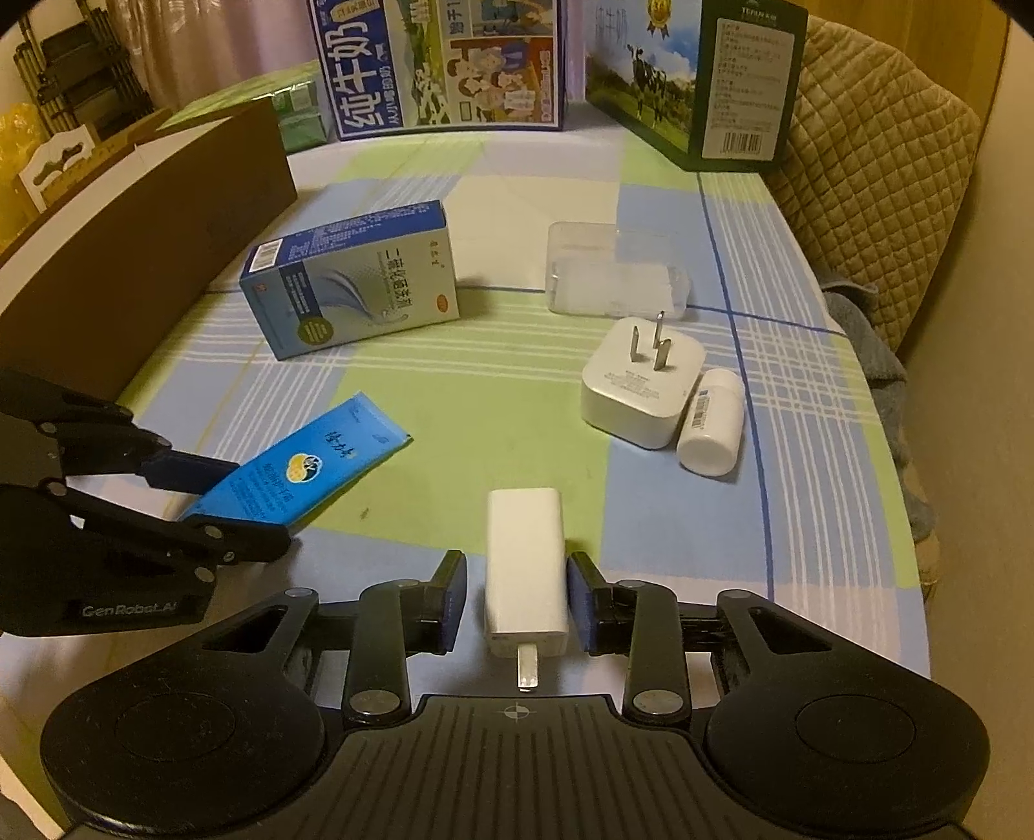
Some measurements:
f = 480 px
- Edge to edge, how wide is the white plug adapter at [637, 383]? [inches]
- roughly 1.9 inches
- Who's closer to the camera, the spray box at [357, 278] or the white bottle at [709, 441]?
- the white bottle
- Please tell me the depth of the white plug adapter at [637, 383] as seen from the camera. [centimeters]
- roughly 21.3 centimeters
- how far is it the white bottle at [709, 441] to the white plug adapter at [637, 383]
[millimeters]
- roughly 42 millimeters
